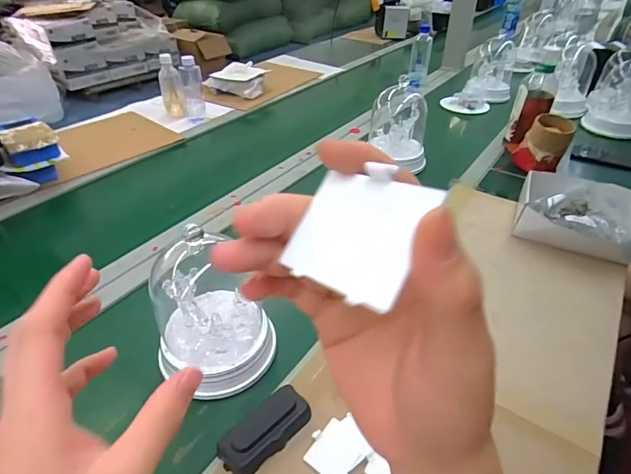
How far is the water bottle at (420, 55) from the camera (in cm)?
136.7
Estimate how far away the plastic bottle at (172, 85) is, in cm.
120.0
